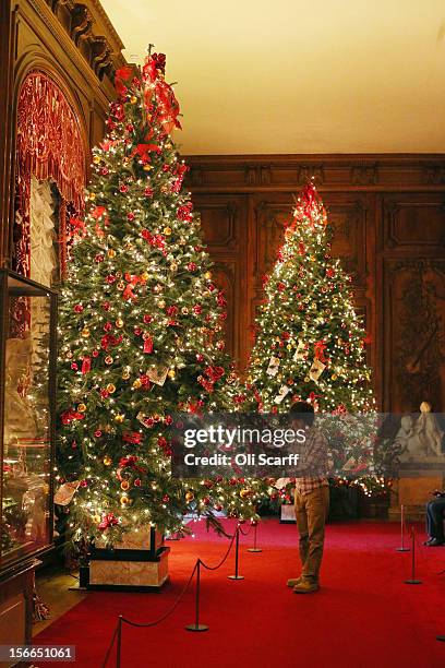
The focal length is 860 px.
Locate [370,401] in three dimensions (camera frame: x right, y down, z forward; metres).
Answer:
(1.95, 0.89, 11.33)

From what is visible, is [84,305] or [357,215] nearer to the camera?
[84,305]

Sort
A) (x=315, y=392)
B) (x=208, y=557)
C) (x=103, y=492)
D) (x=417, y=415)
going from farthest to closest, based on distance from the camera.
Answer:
(x=417, y=415) > (x=315, y=392) > (x=208, y=557) > (x=103, y=492)

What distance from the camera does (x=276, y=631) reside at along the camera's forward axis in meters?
5.52

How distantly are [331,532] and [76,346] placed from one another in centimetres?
518

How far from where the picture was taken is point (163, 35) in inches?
353

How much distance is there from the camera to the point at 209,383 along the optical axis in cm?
648

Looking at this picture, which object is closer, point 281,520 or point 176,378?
point 176,378

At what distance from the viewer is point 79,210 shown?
788 centimetres

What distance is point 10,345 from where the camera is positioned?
3.68m

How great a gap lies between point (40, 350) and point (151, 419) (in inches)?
90.4

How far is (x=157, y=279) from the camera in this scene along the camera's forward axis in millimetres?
6449

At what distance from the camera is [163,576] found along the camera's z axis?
6.87m

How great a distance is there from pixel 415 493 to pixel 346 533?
4.48 feet

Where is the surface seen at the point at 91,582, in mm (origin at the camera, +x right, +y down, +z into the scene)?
(-1019, 1923, 6652)

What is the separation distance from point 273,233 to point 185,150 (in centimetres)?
180

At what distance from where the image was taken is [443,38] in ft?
28.7

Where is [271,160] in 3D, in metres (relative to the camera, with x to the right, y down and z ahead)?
(0.73, -2.59, 12.85)

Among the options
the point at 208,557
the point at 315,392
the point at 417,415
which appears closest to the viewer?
the point at 208,557

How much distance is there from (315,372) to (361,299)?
9.04 ft

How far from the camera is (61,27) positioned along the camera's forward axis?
725 centimetres

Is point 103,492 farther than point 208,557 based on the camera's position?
No

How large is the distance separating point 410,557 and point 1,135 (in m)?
5.66
